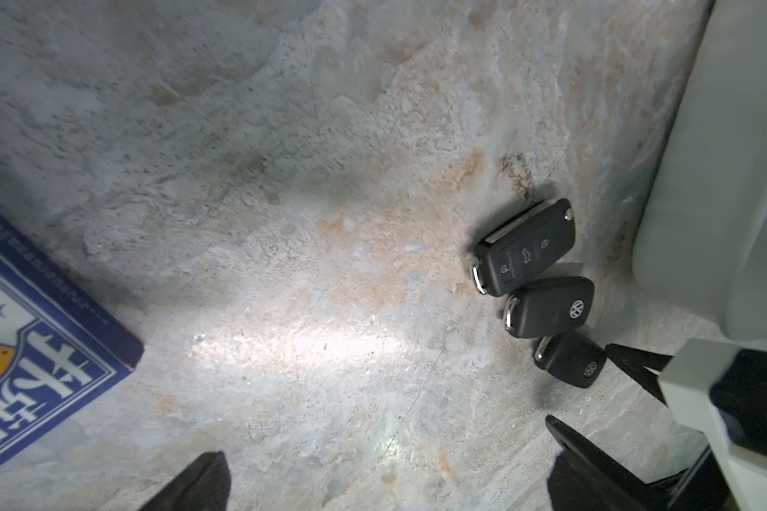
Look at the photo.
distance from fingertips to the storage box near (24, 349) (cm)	11.3
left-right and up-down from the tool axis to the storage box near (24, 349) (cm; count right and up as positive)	(-10.9, 2.6)
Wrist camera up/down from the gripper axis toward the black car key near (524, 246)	up
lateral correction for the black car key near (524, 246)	right
